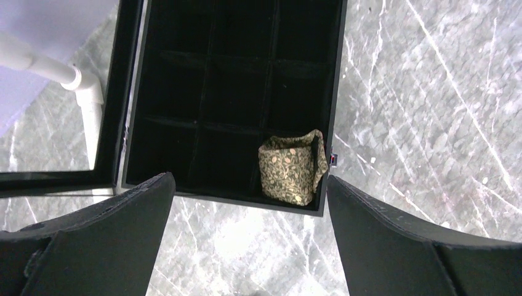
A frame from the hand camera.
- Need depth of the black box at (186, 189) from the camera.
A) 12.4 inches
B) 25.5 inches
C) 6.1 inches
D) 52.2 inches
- A
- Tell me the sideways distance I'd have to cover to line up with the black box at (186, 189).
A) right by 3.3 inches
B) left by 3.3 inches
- B
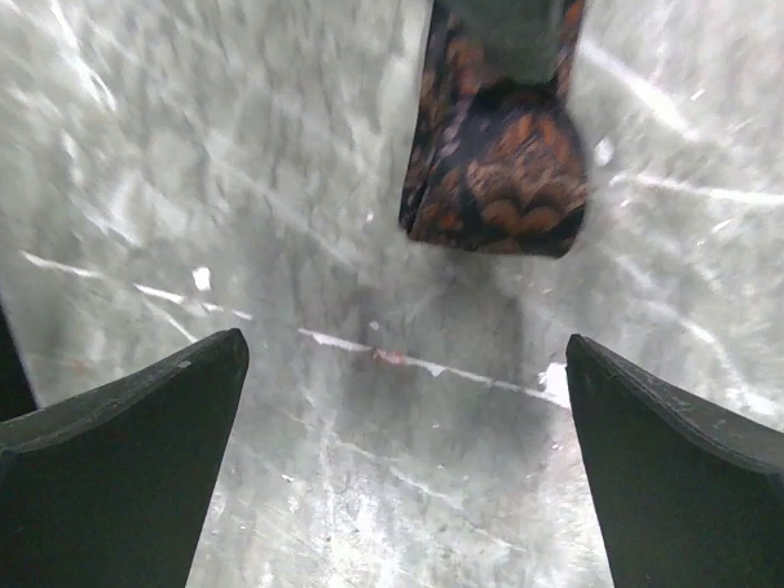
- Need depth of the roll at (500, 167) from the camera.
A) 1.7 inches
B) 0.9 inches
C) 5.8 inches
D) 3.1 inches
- C
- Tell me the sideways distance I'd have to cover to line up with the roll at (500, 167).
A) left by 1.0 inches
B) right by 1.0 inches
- B
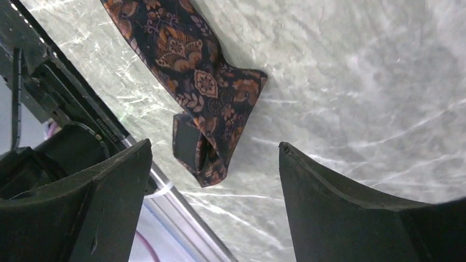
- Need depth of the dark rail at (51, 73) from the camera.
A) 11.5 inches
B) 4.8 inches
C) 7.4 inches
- A
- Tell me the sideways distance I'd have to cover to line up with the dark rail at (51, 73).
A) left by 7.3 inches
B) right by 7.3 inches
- A
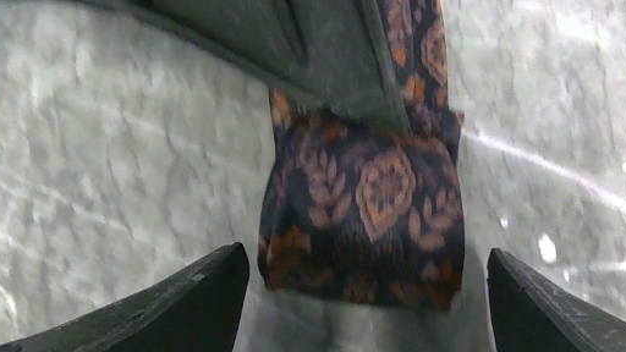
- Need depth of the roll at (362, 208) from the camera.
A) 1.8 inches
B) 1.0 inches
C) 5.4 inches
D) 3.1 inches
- C
